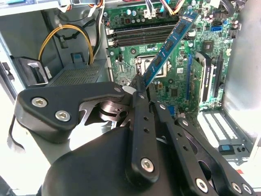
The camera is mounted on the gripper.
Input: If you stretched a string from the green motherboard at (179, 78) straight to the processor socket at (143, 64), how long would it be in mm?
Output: 88 millimeters
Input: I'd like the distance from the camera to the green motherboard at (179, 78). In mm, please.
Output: 353 millimeters
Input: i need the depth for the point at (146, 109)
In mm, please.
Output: 110 millimeters
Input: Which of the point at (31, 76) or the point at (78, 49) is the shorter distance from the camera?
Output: The point at (31, 76)
